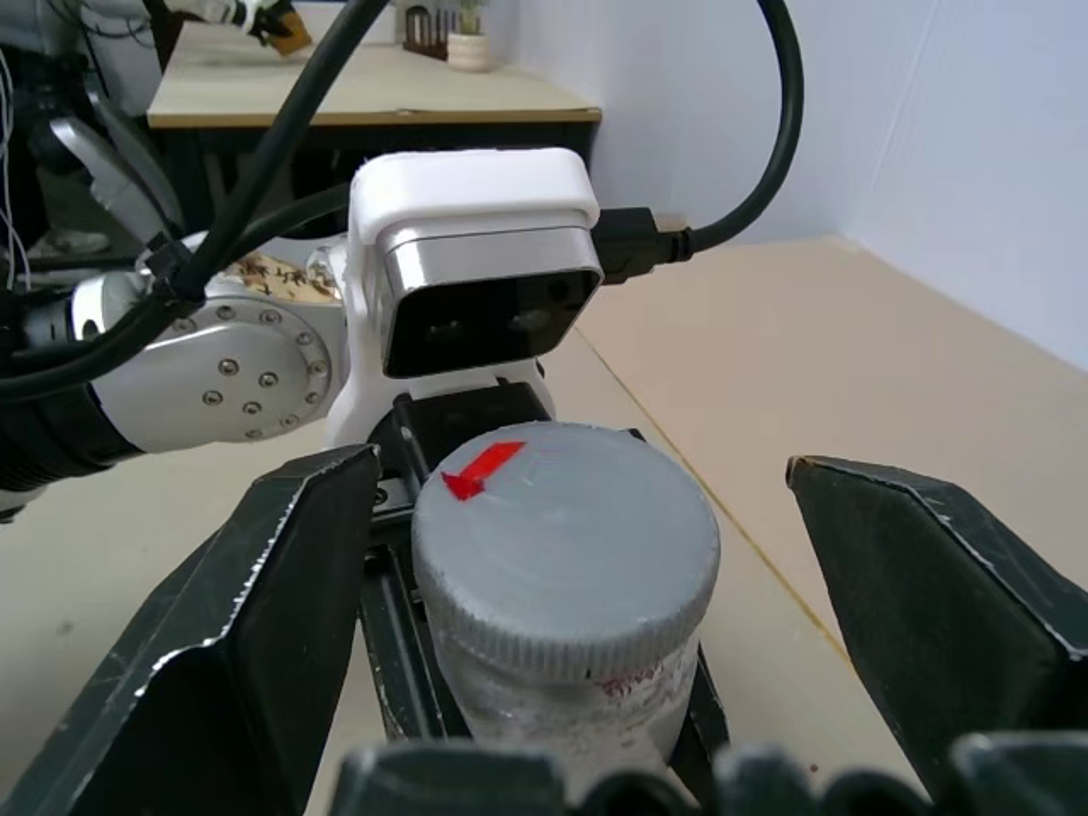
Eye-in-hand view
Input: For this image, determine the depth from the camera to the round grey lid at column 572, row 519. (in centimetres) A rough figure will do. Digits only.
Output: 10
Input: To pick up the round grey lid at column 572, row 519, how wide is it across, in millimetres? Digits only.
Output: 43
